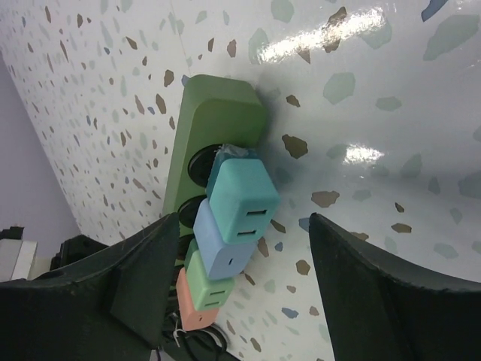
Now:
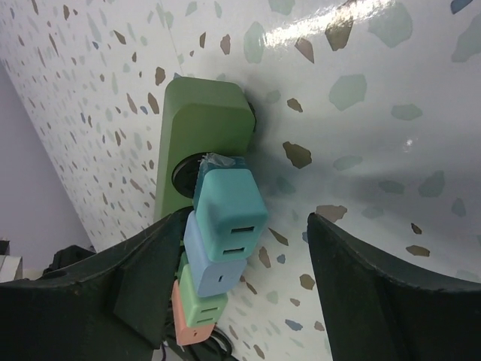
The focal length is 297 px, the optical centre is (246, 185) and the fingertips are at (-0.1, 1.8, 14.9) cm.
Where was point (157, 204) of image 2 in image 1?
[170, 194]
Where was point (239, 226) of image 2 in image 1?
[254, 208]
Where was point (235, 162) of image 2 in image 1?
[248, 153]
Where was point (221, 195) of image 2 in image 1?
[237, 180]
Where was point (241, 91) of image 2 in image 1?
[252, 88]
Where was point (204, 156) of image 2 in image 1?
[220, 146]
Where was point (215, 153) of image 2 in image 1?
[230, 144]
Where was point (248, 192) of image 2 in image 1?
[261, 179]
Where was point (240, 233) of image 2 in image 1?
[254, 216]
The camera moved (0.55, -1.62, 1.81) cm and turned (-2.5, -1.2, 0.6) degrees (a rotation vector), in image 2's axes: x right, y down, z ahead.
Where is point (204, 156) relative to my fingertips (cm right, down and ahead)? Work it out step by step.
In image 1: (220, 146)
Lens distortion: small
Corrected for the turn = (220, 146) rotated by (2.5, 1.2, -0.6) degrees = (226, 133)
Disparity in y = 133 - 156 = -23 px
Pixels from centre = 133 - 185 = -52 px
Depth = (focal length × move down - pixels from centre × move ahead) / disparity = (297 × (-1.62) - (-52) × 1.81) / (-23) = (-481.14 - (-94.12)) / (-23) = -387.02 / (-23) = 16.8 cm
Right of the camera = (x - centre x) × depth / focal length = (204 - 246) × 16.8 / 297 = -2.4 cm
Down from the camera = (y - centre y) × depth / focal length = (156 - 185) × 16.8 / 297 = -1.6 cm
From the fingertips = (right, down, depth) - fingertips = (-2.4, -1.6, 16.8) - (-0.1, 1.8, 14.9) = (-2.3, -3.4, 1.9) cm
Is that point where the fingertips would close? no
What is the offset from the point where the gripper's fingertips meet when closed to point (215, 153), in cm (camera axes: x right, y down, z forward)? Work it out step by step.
In image 1: (230, 144)
Lens distortion: small
Corrected for the turn = (230, 144) rotated by (2.5, 1.2, -0.6) degrees = (236, 131)
Disparity in y = 131 - 153 = -22 px
Pixels from centre = 131 - 185 = -54 px
Depth = (focal length × move down - pixels from centre × move ahead) / disparity = (297 × (-1.62) - (-54) × 1.81) / (-22) = (-481.14 - (-97.74)) / (-22) = -383.4 / (-22) = 17.4 cm
Right of the camera = (x - centre x) × depth / focal length = (215 - 246) × 17.4 / 297 = -1.8 cm
Down from the camera = (y - centre y) × depth / focal length = (153 - 185) × 17.4 / 297 = -1.9 cm
From the fingertips = (right, down, depth) - fingertips = (-1.8, -1.9, 17.4) - (-0.1, 1.8, 14.9) = (-1.7, -3.7, 2.5) cm
Is that point where the fingertips would close? no
